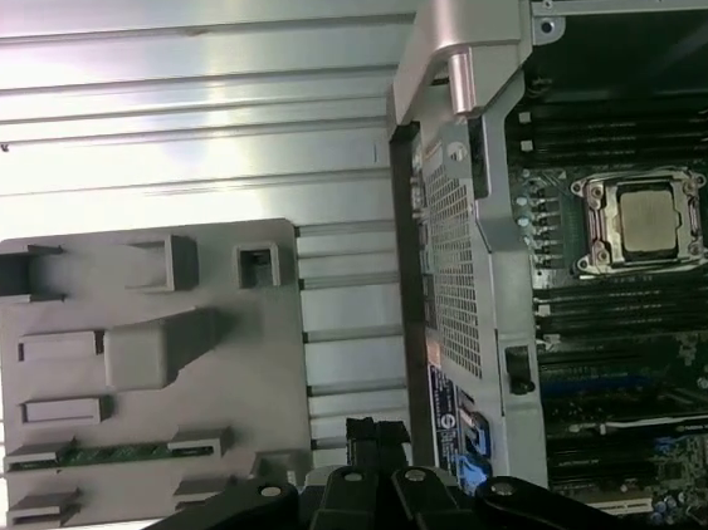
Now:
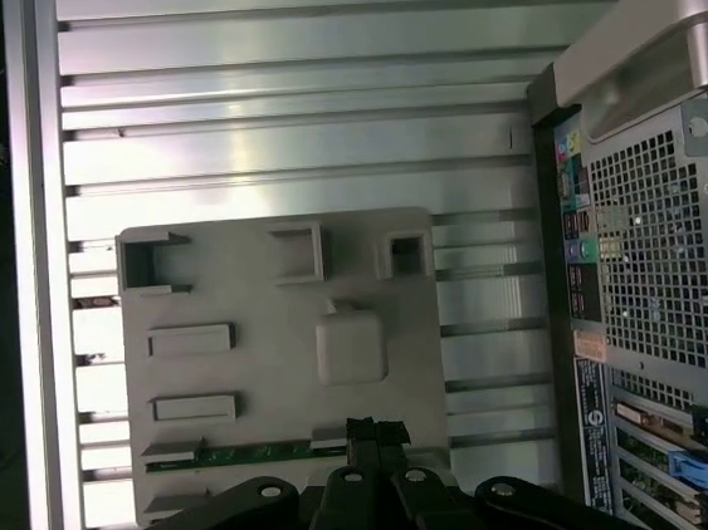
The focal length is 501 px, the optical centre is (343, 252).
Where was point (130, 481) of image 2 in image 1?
[3, 481]
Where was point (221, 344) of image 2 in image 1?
[88, 350]
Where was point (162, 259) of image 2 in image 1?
[38, 268]
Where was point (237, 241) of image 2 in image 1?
[108, 251]
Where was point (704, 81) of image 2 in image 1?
[460, 108]
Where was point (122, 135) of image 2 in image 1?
[5, 149]
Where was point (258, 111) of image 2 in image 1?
[134, 127]
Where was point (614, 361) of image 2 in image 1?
[444, 368]
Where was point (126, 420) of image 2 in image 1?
[1, 422]
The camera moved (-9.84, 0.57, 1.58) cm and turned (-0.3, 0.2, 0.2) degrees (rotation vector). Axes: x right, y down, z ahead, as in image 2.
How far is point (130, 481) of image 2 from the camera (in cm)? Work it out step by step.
Same point in image 1: (3, 481)
Lens distortion: small
With the camera's turn undone = (3, 481) rotated by (0.3, -0.2, -0.2) degrees = (2, 480)
Shift in x = 2 - 130 = -128 px
Pixels from centre = 2 - 343 = -341 px
Depth = (focal length * move right - pixels from centre * move ahead) / shift = (501 * (-9.84) - (-341) * 1.58) / (-128) = (-4929.84 - (-538.78)) / (-128) = -4391.06 / (-128) = 34.3 cm
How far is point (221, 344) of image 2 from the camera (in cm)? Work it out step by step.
Same point in image 1: (88, 350)
Lens distortion: small
With the camera's turn undone = (88, 350) rotated by (0.3, -0.2, -0.2) degrees = (86, 348)
Shift in x = 86 - 221 = -135 px
Pixels from centre = 86 - 343 = -257 px
Depth = (focal length * move right - pixels from centre * move ahead) / shift = (501 * (-9.84) - (-257) * 1.58) / (-135) = (-4929.84 - (-406.06)) / (-135) = -4523.78 / (-135) = 33.5 cm
